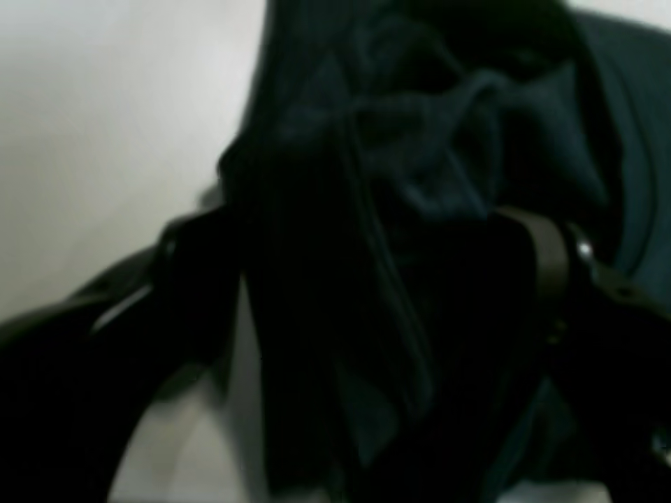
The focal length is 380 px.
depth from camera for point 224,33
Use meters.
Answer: About 0.117 meters.
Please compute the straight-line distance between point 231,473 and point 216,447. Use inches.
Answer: About 0.3 inches.
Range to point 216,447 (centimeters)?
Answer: About 10.6 centimeters.
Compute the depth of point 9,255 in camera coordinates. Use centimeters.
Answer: About 9.4 centimeters.
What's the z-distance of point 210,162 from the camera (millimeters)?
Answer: About 112 millimeters.
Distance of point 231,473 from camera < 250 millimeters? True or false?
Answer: True.
